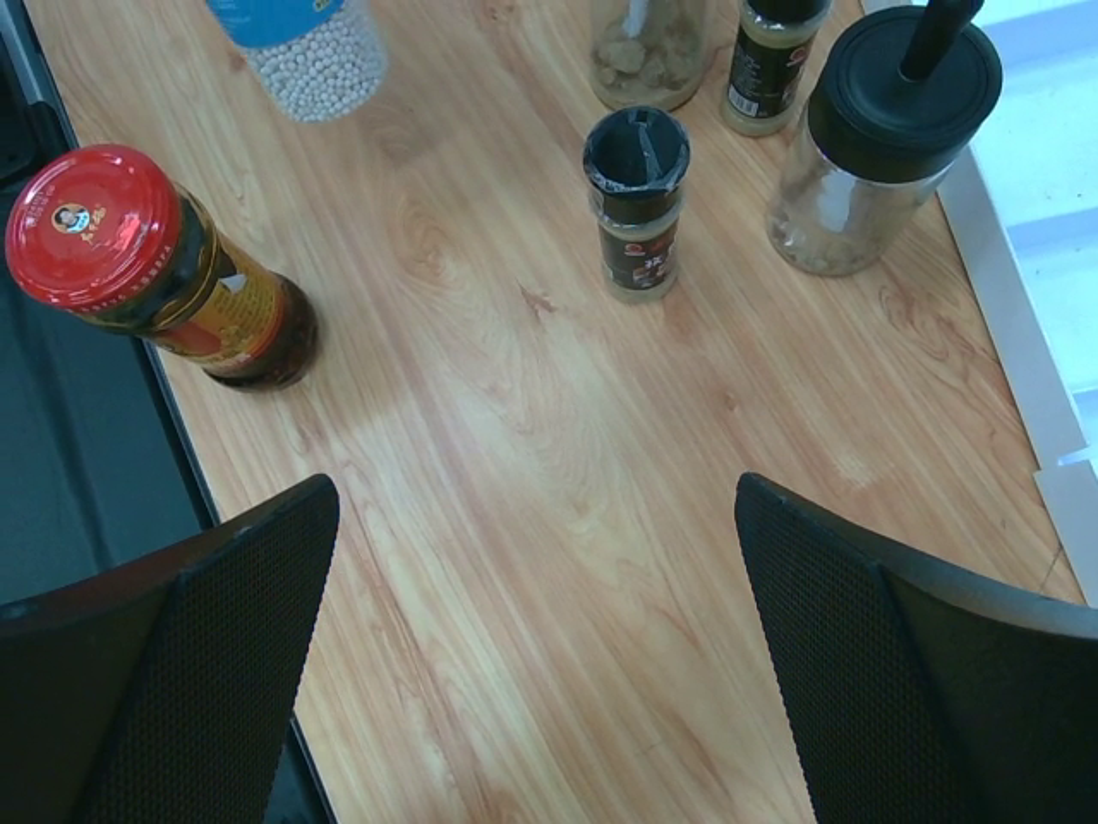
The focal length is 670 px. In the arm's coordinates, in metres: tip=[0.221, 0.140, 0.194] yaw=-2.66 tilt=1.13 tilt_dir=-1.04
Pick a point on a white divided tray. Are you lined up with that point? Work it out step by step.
White divided tray: at (1019, 193)
Going straight down, the gripper lands at: (577, 549)
Offset right in the picture ≈ 0.226 m
Offset up in the picture ≈ 0.174 m
Picture right, in the arm's axes = (cos(yaw), sin(yaw)) = (cos(-2.66), sin(-2.66)) = (-0.886, -0.463)
Picture up, in the arm's axes = (-sin(yaw), cos(yaw)) = (0.463, -0.886)
Move = offset right × picture right + offset up × picture up = 0.226 × (-0.886, -0.463) + 0.174 × (0.463, -0.886) = (-0.120, -0.259) m
Goal = tip + move = (0.221, 0.140) + (-0.120, -0.259) = (0.101, -0.119) m
Distance to move = √((-0.120)² + (-0.259)²) = 0.285 m
Lined up (within 0.02 m)? 0.285 ≥ 0.02, so no
